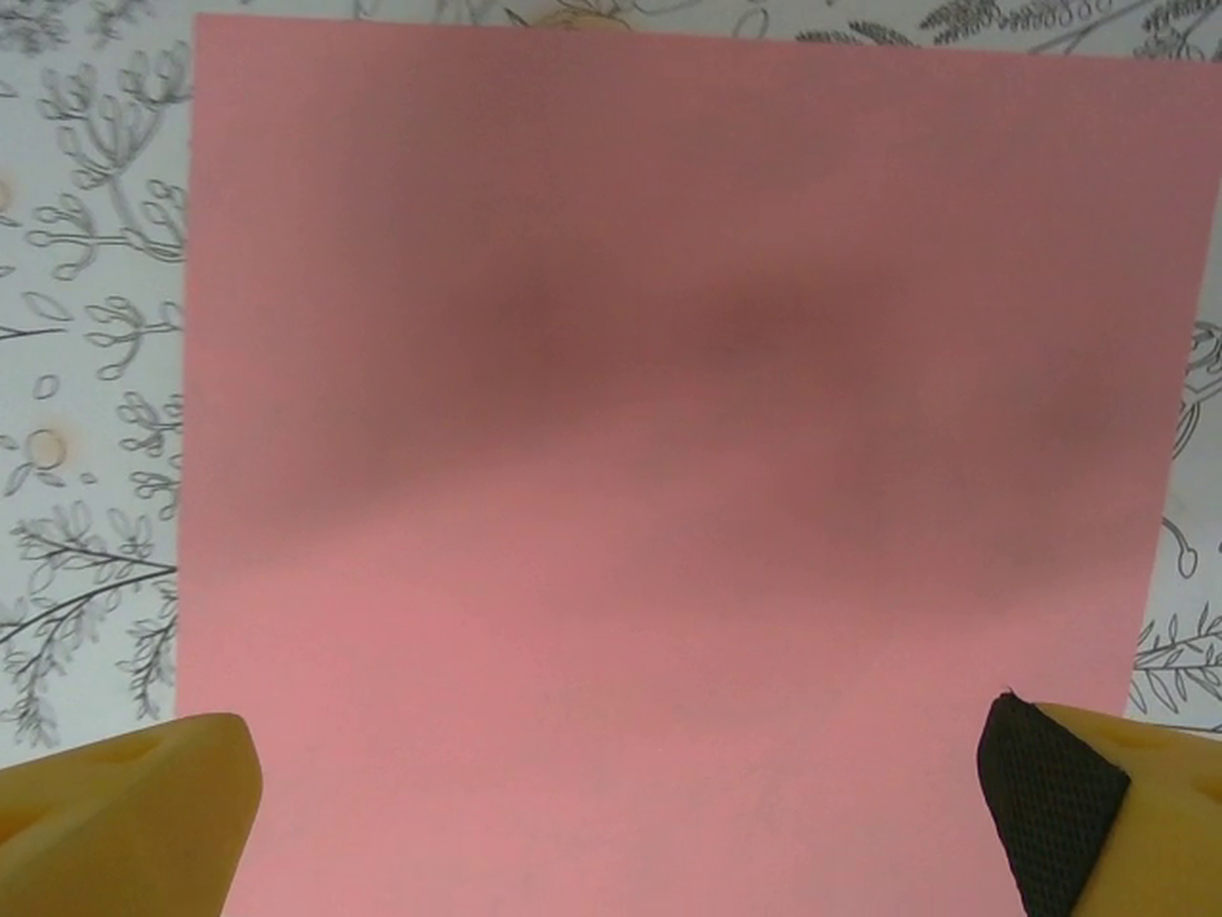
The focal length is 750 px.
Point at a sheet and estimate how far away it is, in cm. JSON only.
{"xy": [669, 459], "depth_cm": 14.7}
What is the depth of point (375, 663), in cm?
15.9
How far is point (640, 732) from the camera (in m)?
0.154
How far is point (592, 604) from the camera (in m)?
0.152
